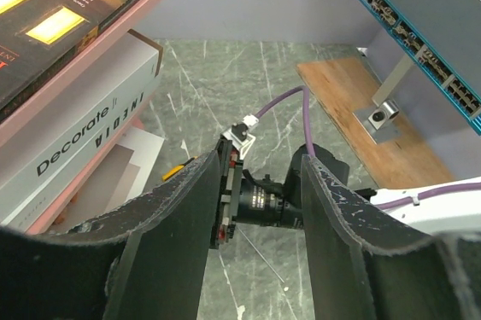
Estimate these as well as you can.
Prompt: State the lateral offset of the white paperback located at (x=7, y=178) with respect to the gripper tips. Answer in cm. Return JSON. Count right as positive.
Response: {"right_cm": -18.3}

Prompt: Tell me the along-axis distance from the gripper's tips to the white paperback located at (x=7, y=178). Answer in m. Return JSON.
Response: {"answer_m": 0.047}

